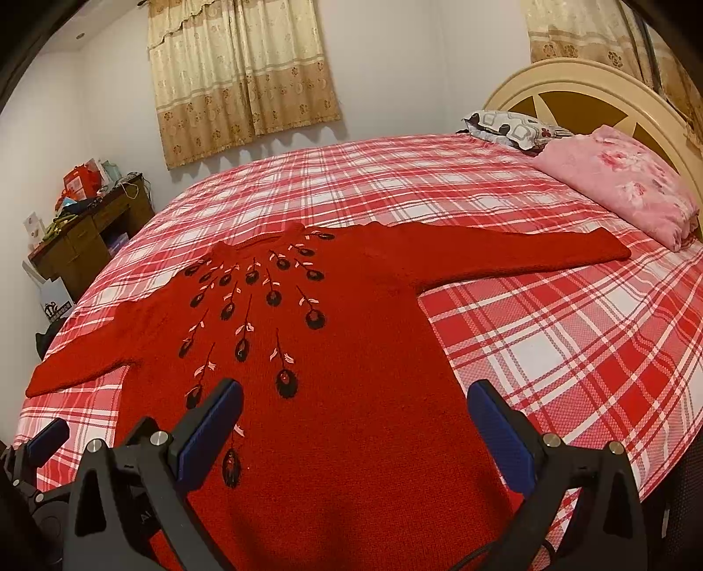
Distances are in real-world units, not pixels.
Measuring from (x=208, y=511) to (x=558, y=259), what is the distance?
478mm

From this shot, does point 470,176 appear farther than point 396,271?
Yes

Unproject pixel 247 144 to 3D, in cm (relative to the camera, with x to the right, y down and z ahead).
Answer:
(-87.1, -128.4, 178.9)

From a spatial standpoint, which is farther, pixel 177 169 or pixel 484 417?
pixel 177 169

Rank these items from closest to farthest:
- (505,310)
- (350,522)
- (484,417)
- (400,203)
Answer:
(484,417)
(350,522)
(505,310)
(400,203)

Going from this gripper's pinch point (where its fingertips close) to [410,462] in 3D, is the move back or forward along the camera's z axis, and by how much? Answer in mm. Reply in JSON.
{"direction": "forward", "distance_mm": 30}

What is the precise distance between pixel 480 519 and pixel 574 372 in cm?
15.2

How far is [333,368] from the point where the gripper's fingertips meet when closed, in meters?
0.102

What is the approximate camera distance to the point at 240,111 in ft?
5.002

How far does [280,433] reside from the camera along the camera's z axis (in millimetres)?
186

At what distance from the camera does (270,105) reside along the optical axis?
5.161 feet

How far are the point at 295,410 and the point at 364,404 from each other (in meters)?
0.055

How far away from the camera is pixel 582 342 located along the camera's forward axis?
192 millimetres

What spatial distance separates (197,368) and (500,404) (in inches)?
10.64

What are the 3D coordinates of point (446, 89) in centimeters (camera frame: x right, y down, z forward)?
(78.3, -181.3, 165.9)

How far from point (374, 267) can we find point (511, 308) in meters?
0.169

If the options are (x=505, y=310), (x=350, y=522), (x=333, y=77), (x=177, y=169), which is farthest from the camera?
(x=177, y=169)

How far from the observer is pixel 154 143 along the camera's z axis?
59.96 inches

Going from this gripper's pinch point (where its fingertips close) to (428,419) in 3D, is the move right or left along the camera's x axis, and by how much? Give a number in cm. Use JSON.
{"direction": "right", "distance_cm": 5.4}

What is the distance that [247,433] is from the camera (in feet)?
0.611

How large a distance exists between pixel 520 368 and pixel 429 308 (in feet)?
0.370

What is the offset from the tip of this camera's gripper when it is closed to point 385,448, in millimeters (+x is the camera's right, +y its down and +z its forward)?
(20, 66, 40)

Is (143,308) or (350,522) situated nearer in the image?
(350,522)

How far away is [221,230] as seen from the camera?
0.518 m

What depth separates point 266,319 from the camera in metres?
0.284

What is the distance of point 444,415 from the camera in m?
0.181

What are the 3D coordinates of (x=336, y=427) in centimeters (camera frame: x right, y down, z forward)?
(-1.4, 9.3, 18.7)
